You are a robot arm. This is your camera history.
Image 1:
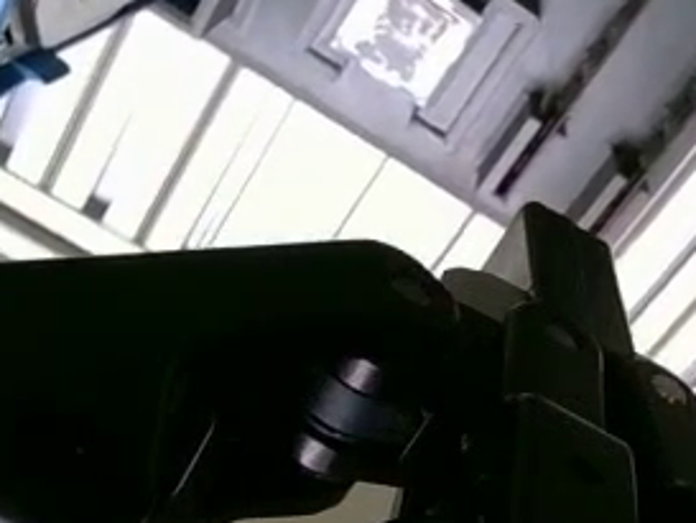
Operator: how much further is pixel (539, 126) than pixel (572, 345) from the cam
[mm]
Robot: 218 millimeters.
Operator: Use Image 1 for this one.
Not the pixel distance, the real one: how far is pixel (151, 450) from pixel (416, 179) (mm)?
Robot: 302 millimeters.
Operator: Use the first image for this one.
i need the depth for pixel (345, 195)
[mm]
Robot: 388 millimeters.
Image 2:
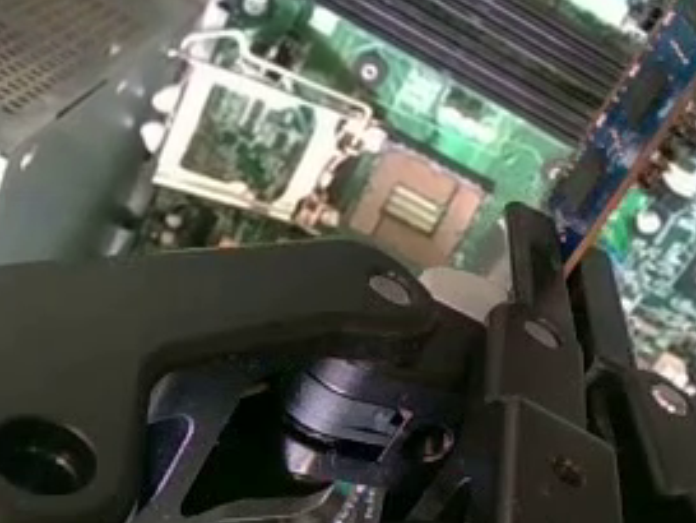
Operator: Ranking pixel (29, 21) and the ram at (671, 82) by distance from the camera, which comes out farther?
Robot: Pixel (29, 21).
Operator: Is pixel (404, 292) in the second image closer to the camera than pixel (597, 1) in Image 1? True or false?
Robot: True.
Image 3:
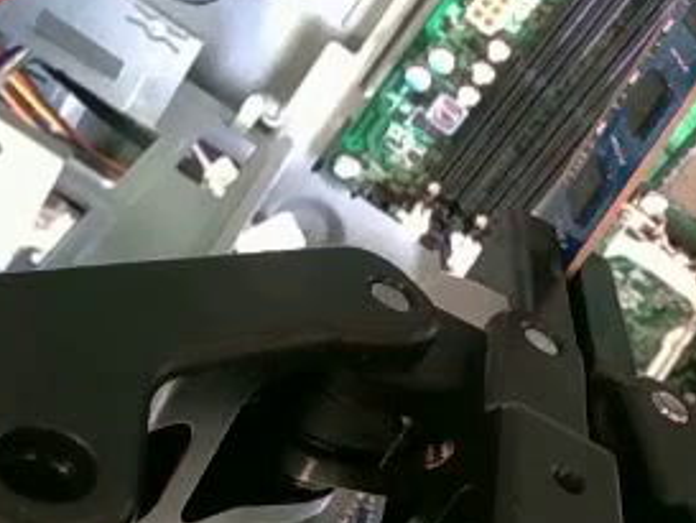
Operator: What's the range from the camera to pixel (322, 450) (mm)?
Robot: 111 millimeters.
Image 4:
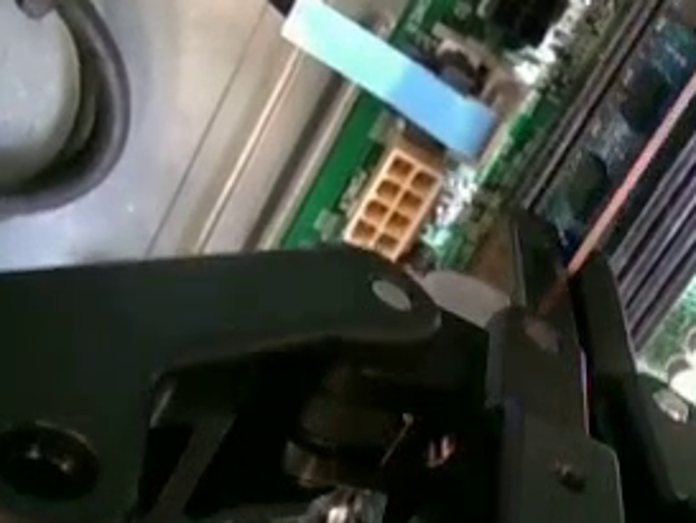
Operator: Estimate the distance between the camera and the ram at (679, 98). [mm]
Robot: 165 millimeters.
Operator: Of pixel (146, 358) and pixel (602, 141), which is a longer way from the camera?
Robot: Pixel (602, 141).
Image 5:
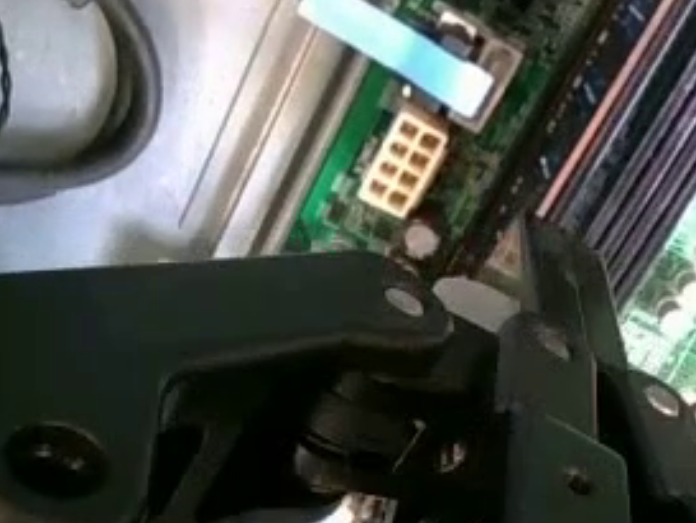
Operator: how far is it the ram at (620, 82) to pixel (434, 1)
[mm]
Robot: 39 millimeters.
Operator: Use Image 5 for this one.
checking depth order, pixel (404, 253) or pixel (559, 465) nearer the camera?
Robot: Pixel (559, 465).
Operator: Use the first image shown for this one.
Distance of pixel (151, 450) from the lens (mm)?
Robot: 84 millimeters.
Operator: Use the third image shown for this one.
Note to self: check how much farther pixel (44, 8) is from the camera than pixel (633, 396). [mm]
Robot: 187 millimeters.
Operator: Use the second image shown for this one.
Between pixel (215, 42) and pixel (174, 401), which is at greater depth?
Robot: Pixel (215, 42).
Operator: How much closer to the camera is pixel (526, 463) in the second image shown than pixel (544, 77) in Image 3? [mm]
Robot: 239 millimeters.
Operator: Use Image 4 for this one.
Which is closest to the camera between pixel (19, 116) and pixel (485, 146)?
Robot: Pixel (485, 146).
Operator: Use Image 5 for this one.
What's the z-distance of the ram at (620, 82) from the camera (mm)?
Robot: 174 millimeters.
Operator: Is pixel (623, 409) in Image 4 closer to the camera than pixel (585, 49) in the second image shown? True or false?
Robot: True.
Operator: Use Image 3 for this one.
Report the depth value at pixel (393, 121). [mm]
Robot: 349 millimeters.
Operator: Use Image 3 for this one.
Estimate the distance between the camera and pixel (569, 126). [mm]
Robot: 335 millimeters.
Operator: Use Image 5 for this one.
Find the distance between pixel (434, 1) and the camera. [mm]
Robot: 189 millimeters.
